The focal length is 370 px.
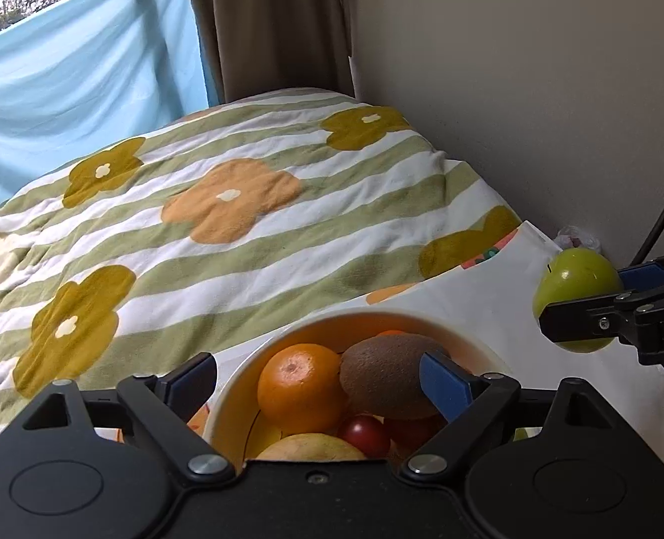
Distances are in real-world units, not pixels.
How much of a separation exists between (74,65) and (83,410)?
4.789 ft

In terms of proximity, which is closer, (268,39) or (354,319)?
(354,319)

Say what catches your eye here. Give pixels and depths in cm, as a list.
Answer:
- small red fruit [367, 434]: 19.1 cm
- wall [524, 52]: 62.4 cm
- green apple [576, 284]: 15.0 cm
- brown kiwi [387, 376]: 18.5 cm
- striped flower quilt [225, 207]: 71.4 cm
- pale yellow fruit [310, 449]: 16.3 cm

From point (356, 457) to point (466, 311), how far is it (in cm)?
17.1

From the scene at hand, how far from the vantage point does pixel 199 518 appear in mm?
47

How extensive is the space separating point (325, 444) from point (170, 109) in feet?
4.765

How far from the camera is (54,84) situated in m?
0.947

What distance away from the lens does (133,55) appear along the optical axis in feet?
3.479

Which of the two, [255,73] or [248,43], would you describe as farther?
[255,73]

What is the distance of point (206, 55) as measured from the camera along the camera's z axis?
3.697 feet

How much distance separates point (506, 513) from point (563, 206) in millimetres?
864

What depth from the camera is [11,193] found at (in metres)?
1.061

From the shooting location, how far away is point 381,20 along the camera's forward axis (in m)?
0.977

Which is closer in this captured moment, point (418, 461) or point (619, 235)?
point (418, 461)

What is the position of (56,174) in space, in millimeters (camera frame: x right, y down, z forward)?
(-858, -301, 904)

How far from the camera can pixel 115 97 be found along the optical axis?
112.1 cm

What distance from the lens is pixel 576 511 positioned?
42 mm

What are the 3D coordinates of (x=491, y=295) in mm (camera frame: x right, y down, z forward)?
(137, 22, 301)
